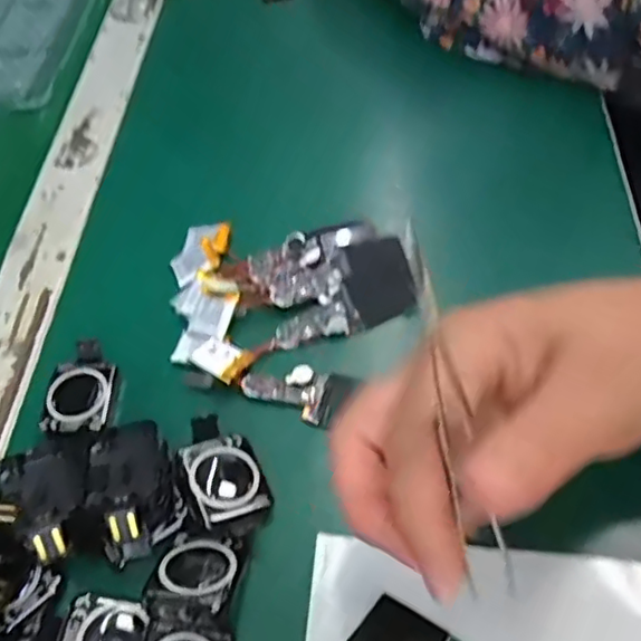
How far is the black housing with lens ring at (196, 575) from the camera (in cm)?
26.1
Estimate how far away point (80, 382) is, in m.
0.327
